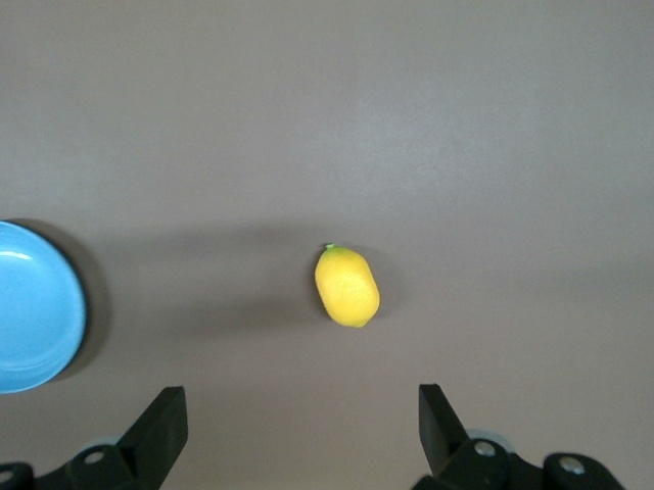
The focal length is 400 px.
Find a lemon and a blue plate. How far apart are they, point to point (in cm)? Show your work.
Lemon: pixel (348, 291), depth ≈ 39.5 cm
Blue plate: pixel (42, 295), depth ≈ 45.0 cm
Offset across the image ≈ 34.9 cm
Depth offset = 45.0 − 39.5 = 5.5 cm
Straight-line distance = √(offset across the image² + depth offset²) = √(34.9² + 5.5²) = 35.3 cm
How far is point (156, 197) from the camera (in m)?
0.439
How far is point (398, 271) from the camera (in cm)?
44.8
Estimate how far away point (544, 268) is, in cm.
44.4
